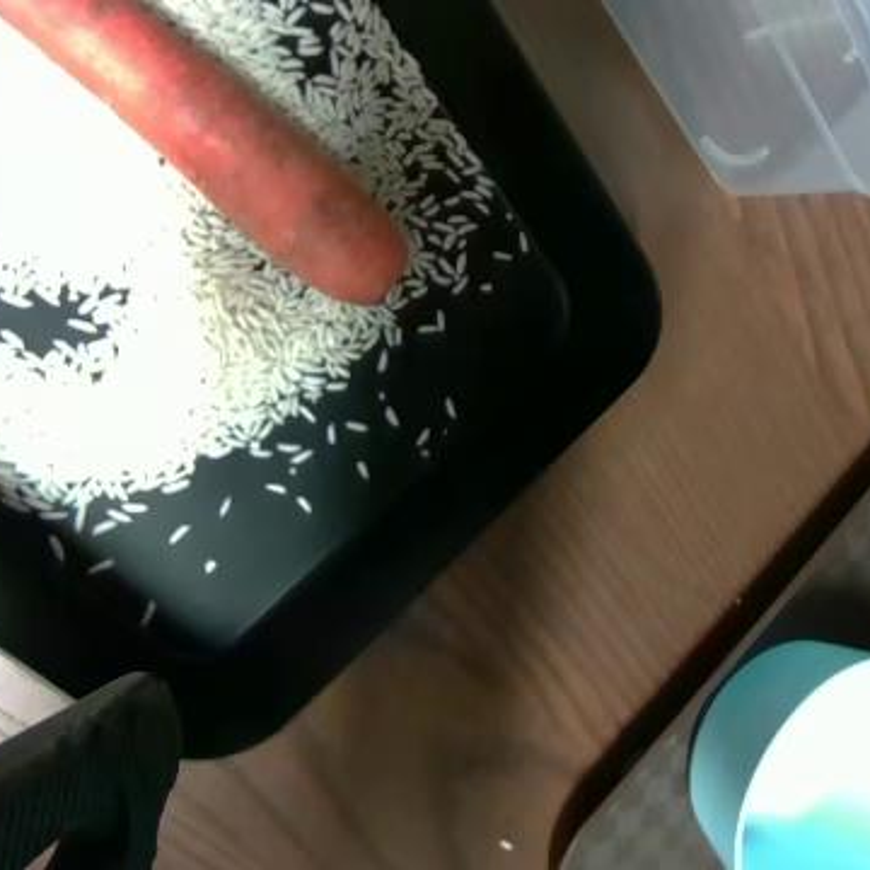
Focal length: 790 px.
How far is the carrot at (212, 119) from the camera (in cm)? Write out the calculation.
True size ≈ 2.6 cm
Edges: (173, 163), (245, 82)
Size in pixels = sqrt((245 - 173)^2 + (163 - 82)^2) = 108 px
Depth = focal length * true size / size in pixels = 790 * 2.6 / 108 = 19.0 cm
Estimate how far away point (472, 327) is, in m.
0.251
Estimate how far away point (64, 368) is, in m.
0.199
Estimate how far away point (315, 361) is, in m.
0.229
